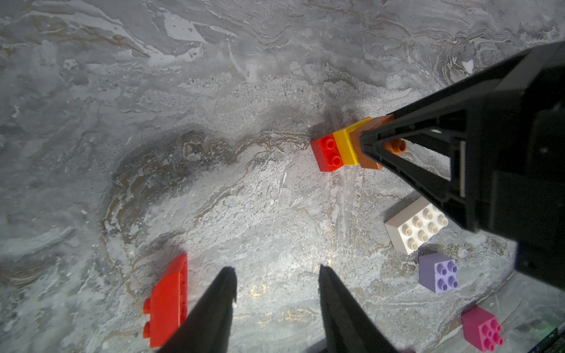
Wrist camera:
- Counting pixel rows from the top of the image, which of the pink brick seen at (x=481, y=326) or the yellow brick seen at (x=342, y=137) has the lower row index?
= the yellow brick
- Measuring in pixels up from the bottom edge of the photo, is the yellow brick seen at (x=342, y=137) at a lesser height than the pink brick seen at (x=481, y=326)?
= no
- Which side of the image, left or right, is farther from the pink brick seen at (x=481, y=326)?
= left
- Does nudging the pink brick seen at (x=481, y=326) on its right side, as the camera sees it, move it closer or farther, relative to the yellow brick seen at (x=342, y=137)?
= closer
